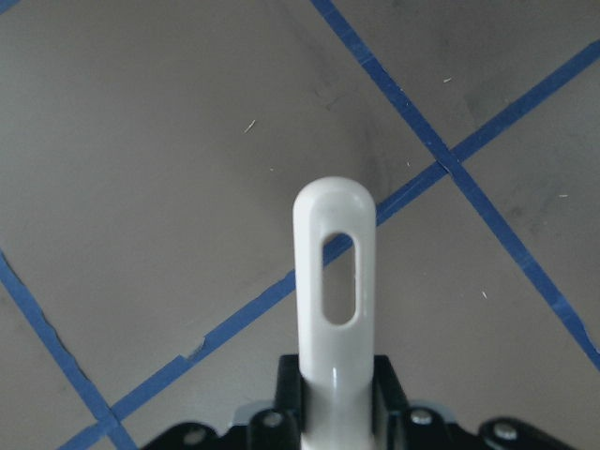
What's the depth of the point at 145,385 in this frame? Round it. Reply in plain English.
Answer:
In this image, the depth of the point at 145,385 is roughly 10 in.
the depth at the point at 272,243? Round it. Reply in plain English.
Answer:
Measured from the camera, the point at 272,243 is 10 in away.
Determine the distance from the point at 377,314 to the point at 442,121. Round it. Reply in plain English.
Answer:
The straight-line distance between the point at 377,314 and the point at 442,121 is 5 in.
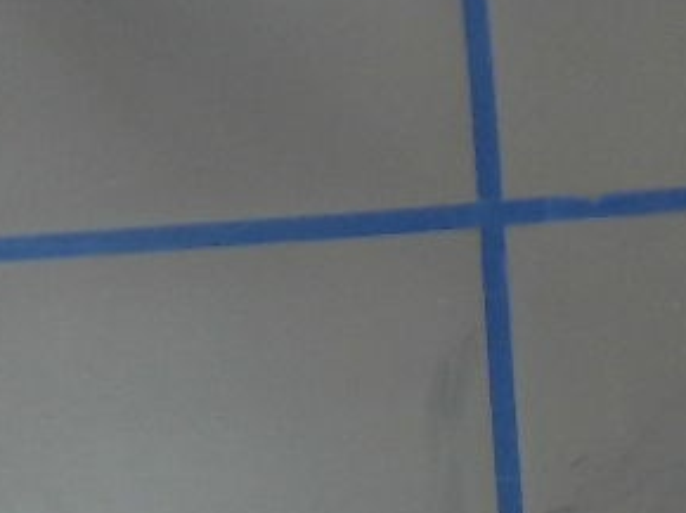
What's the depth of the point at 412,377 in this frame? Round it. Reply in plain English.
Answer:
In this image, the depth of the point at 412,377 is roughly 17 in.
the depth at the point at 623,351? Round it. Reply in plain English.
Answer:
Measured from the camera, the point at 623,351 is 16 in away.
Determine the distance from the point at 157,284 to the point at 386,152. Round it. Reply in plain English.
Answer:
The straight-line distance between the point at 157,284 and the point at 386,152 is 4 in.
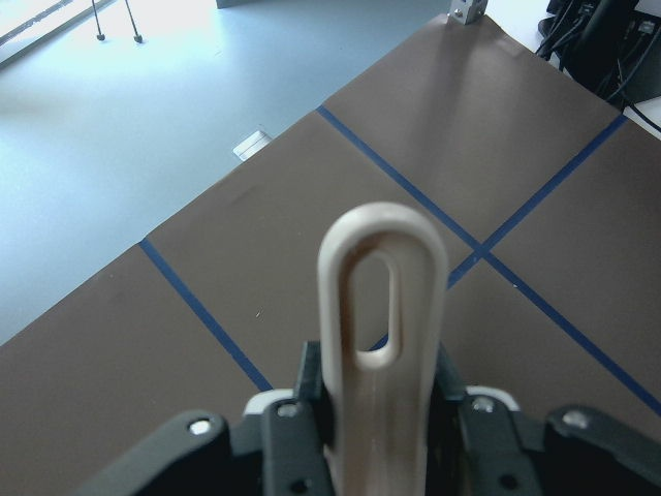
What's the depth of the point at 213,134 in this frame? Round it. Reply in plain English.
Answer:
In this image, the depth of the point at 213,134 is roughly 57 in.
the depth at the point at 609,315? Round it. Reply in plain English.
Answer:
Measured from the camera, the point at 609,315 is 17 in away.
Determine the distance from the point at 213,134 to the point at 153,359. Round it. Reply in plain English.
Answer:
The straight-line distance between the point at 213,134 and the point at 153,359 is 44 in.
